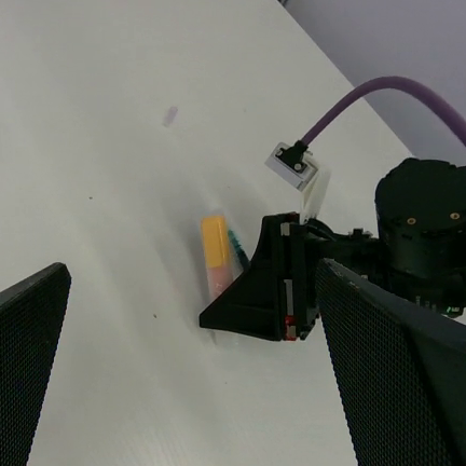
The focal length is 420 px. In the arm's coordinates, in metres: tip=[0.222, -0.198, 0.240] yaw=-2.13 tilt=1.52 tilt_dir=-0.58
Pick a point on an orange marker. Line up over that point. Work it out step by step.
Orange marker: at (215, 231)
Going straight down, the gripper lands at: (85, 410)
Offset right in the image ≈ 0.088 m
Offset up in the image ≈ 0.151 m
Image right, in the arm's axes = (cos(yaw), sin(yaw)) = (cos(-2.13), sin(-2.13)) = (-0.531, -0.848)
Image up, in the arm's axes = (-sin(yaw), cos(yaw)) = (0.848, -0.531)
Move = offset right × image right + offset up × image up = 0.088 × (-0.531, -0.848) + 0.151 × (0.848, -0.531) = (0.081, -0.155) m
New position = tip + move = (0.222, -0.198) + (0.081, -0.155) = (0.303, -0.353) m
Length of the move = √(0.081² + (-0.155)²) = 0.175 m
Already lined up (within 0.02 m)? 0.175 ≥ 0.02, so no
